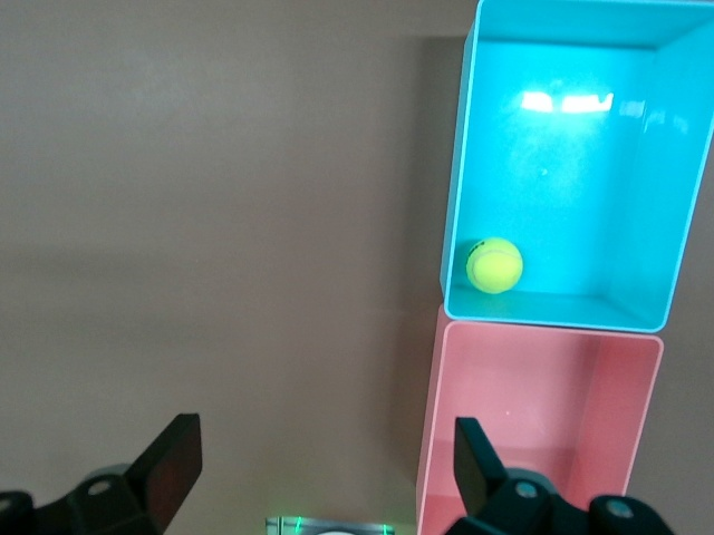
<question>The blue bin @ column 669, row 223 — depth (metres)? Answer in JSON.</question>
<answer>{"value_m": 0.453}</answer>
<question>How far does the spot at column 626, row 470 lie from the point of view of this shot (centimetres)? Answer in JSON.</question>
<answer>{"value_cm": 50.8}</answer>
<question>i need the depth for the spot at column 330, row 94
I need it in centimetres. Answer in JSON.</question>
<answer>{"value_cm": 51.3}</answer>
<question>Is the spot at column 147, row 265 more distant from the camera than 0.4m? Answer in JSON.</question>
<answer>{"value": true}</answer>
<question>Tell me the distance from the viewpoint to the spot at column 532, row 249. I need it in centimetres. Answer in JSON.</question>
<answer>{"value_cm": 54.9}</answer>
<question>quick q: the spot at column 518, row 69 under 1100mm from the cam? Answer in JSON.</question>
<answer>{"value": true}</answer>
